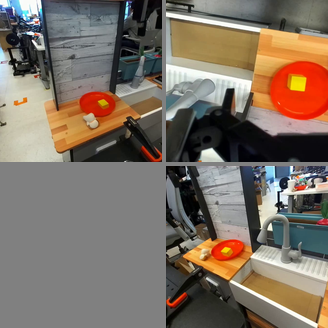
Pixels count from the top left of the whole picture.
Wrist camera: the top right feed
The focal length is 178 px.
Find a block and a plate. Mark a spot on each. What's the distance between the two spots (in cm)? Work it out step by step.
Block: at (297, 83), depth ≈ 50.4 cm
Plate: at (312, 102), depth ≈ 54.3 cm
Gap across the image ≈ 8.1 cm
Depth gap = 54.3 − 50.4 = 3.9 cm
Distance = √(gap across the image² + depth gap²) = √(8.1² + 3.9²) = 9.0 cm
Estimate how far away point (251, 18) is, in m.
1.111
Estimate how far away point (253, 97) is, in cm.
57.9
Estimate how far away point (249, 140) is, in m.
0.083
